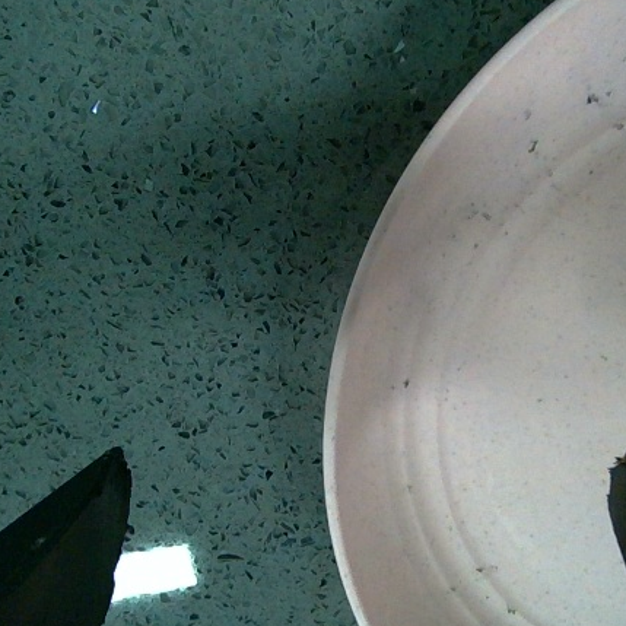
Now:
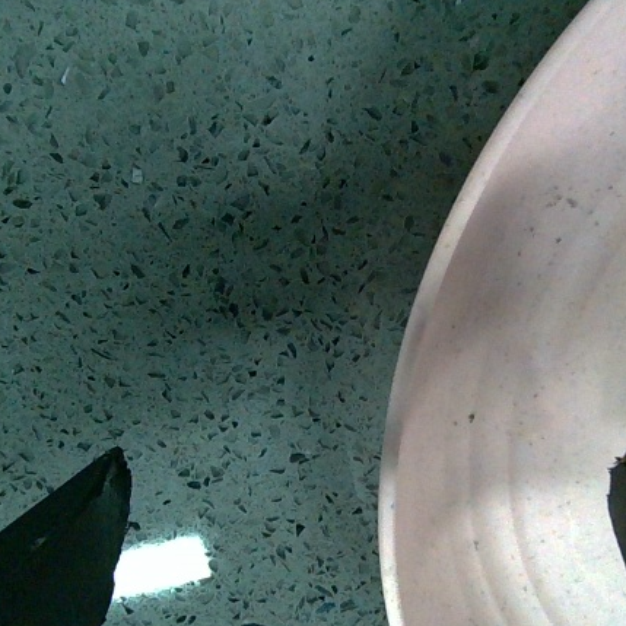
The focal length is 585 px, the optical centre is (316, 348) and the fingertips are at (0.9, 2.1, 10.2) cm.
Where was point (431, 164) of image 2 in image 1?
[378, 184]
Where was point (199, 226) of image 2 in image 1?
[195, 226]
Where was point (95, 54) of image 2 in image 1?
[120, 91]
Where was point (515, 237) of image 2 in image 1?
[440, 241]
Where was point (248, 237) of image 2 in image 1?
[234, 235]
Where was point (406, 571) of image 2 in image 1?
[348, 498]
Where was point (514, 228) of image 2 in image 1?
[438, 235]
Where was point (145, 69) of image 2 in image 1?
[158, 103]
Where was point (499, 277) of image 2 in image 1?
[427, 273]
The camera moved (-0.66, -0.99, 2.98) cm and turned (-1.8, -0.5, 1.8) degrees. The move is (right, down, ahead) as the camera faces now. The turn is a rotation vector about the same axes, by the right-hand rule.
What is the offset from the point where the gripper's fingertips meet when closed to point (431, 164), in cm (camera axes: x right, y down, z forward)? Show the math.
Match in image 1: (378, 184)
Lens distortion: small
Without the rotation = (378, 184) rotated by (1.8, 0.5, -1.8) degrees = (378, 162)
Shift in x = 378 − 431 = -53 px
Pixels from centre = 378 − 316 = 62 px
Depth = (focal length × move right − pixels from centre × move ahead) ÷ shift = (585 × (-0.66) − 62 × 2.98) ÷ (-53) = (-386.1 − 184.76) ÷ (-53) = -570.86 ÷ (-53) = 10.8 cm
Right of the camera = (x − centre x) × depth ÷ focal length = (431 − 316) × 10.8 ÷ 585 = 2.1 cm
Down from the camera = (y − centre y) × depth ÷ focal length = (164 − 348) × 10.8 ÷ 585 = -3.4 cm
Offset = (right, down, depth) − fingertips = (2.1, -3.4, 10.8) − (0.9, 2.1, 10.2) = (1.2, -5.5, 0.6) cm
Between the fingers? no
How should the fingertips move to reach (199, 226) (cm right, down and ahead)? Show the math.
Match in image 1: (195, 226)
Lens distortion: small
Without the rotation = (195, 226) rotated by (1.8, 0.5, -1.8) degrees = (195, 211)
Shift in y = 211 − 226 = -15 px
Pixels from centre = 211 − 348 = -137 px
Depth = (focal length × move down − pixels from centre × move ahead) ÷ shift = (585 × (-0.99) − (-137) × 2.98) ÷ (-15) = (-579.15 − (-408.26)) ÷ (-15) = -170.89 ÷ (-15) = 11.4 cm
Right of the camera = (x − centre x) × depth ÷ focal length = (199 − 316) × 11.4 ÷ 585 = -2.3 cm
Down from the camera = (y − centre y) × depth ÷ focal length = (226 − 348) × 11.4 ÷ 585 = -2.4 cm
Offset = (right, down, depth) − fingertips = (-2.3, -2.4, 11.4) − (0.9, 2.1, 10.2) = (-3.2, -4.5, 1.2) cm
Between the fingers? no
